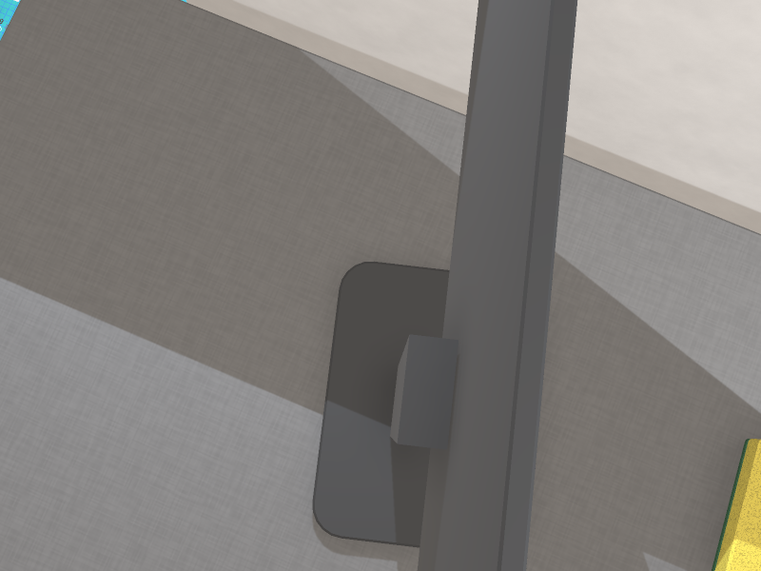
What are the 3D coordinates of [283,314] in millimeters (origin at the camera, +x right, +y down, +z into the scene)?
(-79, 24, 746)

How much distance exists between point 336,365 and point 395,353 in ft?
0.158

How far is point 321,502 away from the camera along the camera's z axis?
2.342ft

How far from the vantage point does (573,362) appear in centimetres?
74.1

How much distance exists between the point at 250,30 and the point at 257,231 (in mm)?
175

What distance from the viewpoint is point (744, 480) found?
0.708 metres

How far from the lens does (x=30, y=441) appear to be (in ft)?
2.395

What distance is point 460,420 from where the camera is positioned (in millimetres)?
415

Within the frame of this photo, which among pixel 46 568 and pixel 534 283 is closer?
pixel 534 283

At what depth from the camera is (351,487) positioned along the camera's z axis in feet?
2.348

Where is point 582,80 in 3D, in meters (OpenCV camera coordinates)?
(0.205, -0.208, 0.927)

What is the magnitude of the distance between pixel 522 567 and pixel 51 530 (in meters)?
0.567

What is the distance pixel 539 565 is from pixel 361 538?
0.464ft

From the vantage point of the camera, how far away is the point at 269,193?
76.1cm

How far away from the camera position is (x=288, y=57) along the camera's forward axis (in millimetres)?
778

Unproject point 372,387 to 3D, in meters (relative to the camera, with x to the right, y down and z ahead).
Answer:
(-0.006, 0.081, 0.727)

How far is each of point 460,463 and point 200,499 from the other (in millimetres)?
388

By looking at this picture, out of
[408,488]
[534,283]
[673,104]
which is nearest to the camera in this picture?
[534,283]

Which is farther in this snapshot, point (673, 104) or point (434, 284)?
point (673, 104)

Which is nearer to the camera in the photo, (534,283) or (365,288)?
(534,283)

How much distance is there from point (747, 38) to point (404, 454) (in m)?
0.431

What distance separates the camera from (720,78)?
0.812 meters

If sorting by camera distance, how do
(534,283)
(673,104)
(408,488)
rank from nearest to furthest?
(534,283)
(408,488)
(673,104)
